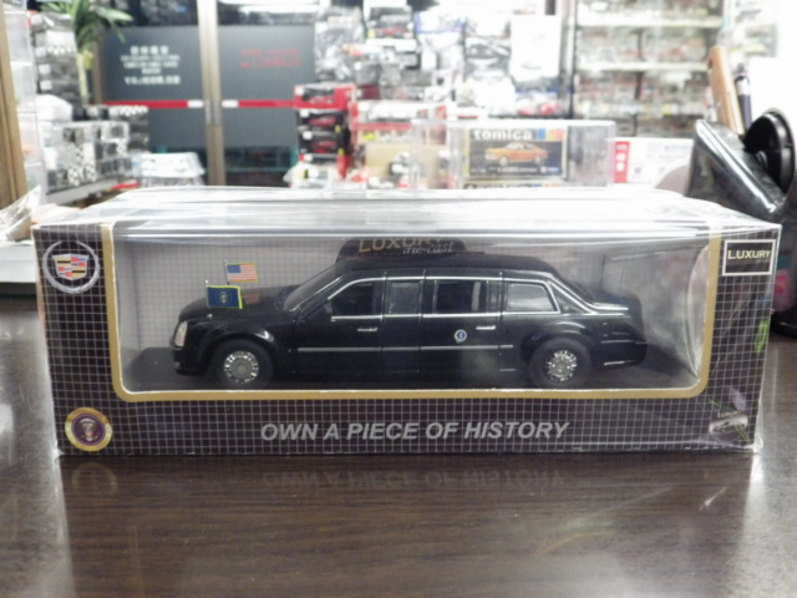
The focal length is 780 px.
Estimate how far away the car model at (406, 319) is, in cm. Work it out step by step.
Edge pixels: (177, 319), (642, 319)
Real size ≈ 25.2 cm
Size in pixels = 642 - 177 = 465 px
Depth = focal length * real size / size in pixels = 780 * 25.2 / 465 = 42.3 cm
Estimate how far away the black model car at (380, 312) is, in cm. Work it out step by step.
Edge pixels: (178, 318), (640, 318)
Real size ≈ 25.1 cm
Size in pixels = 640 - 178 = 462 px
Depth = focal length * real size / size in pixels = 780 * 25.1 / 462 = 42.4 cm
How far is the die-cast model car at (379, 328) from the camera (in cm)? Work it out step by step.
Edge pixels: (178, 319), (642, 322)
Real size ≈ 25.2 cm
Size in pixels = sqrt((642 - 178)^2 + (322 - 319)^2) = 464 px
Depth = focal length * real size / size in pixels = 780 * 25.2 / 464 = 42.4 cm
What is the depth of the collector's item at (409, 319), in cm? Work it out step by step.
Edge pixels: (175, 325), (642, 325)
Real size ≈ 25.4 cm
Size in pixels = 642 - 175 = 467 px
Depth = focal length * real size / size in pixels = 780 * 25.4 / 467 = 42.4 cm
